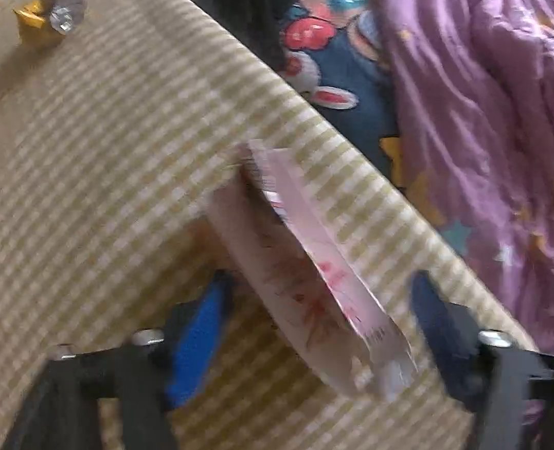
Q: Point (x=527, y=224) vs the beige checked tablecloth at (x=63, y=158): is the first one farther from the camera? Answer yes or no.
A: yes
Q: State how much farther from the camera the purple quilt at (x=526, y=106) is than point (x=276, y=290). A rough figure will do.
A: 38cm
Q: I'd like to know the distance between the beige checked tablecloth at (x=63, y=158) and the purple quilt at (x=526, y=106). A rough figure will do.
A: 72cm
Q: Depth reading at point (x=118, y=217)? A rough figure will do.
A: 12cm
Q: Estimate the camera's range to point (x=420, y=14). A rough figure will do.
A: 54cm
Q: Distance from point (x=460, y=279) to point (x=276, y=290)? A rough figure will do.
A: 9cm
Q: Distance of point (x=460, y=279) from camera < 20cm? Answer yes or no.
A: yes
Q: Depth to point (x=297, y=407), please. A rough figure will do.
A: 11cm
